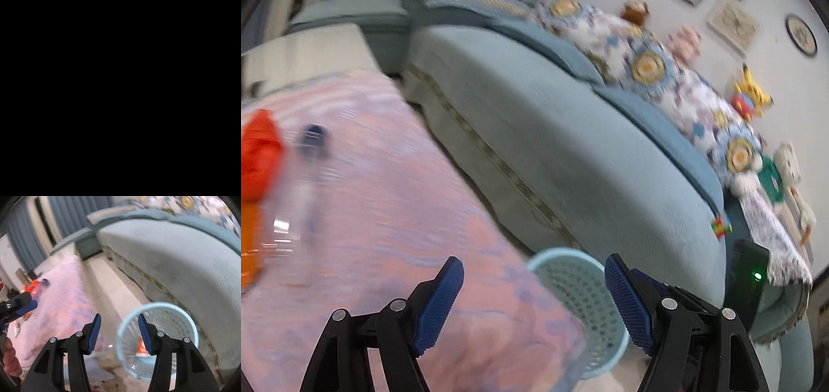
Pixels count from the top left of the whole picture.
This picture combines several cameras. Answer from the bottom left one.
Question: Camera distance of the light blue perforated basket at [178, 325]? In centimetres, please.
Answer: 30.9

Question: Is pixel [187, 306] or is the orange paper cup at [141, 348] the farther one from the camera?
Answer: orange paper cup at [141, 348]

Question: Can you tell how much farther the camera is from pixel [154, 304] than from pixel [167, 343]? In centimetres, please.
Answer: 26.6

